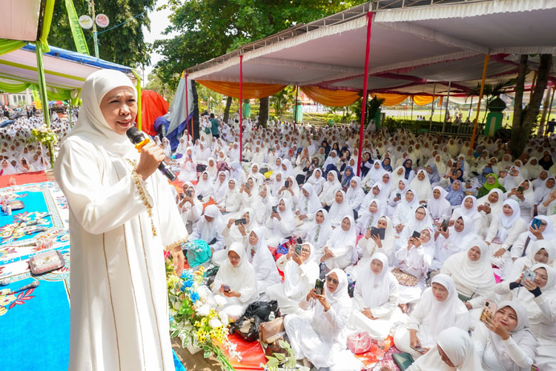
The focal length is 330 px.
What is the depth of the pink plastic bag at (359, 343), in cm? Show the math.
Edge pixels: (346, 343), (372, 343)
Physical size ≈ 24.2 cm
Apparent size = 372 - 346 = 26 px
Distance from the camera = focal length * physical size / apparent size = 330 * 24.2 / 26 = 307.2 cm
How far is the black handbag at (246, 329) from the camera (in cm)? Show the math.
Edge pixels: (229, 328), (259, 328)
Physical size ≈ 29.6 cm
Apparent size = 259 - 229 = 30 px
Distance from the camera = focal length * physical size / apparent size = 330 * 29.6 / 30 = 325.6 cm
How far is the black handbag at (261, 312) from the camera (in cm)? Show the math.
Edge pixels: (243, 315), (279, 314)
Physical size ≈ 37.4 cm
Apparent size = sqrt((279 - 243)^2 + (315 - 314)^2) = 36 px
Distance from the camera = focal length * physical size / apparent size = 330 * 37.4 / 36 = 342.8 cm
